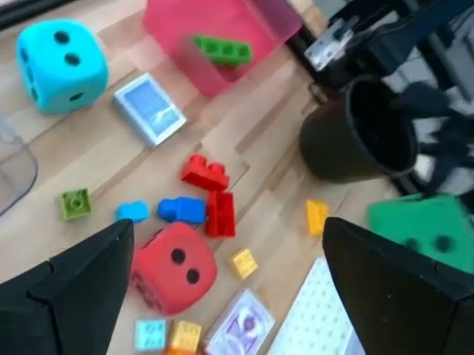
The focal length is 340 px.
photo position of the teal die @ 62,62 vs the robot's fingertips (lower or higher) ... higher
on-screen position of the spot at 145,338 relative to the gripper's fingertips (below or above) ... below
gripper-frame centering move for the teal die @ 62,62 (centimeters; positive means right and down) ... [-16.3, -4.5]
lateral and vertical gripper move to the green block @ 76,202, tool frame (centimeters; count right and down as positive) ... [-15.7, 11.0]
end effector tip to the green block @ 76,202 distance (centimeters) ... 32.1
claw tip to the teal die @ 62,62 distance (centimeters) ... 33.1
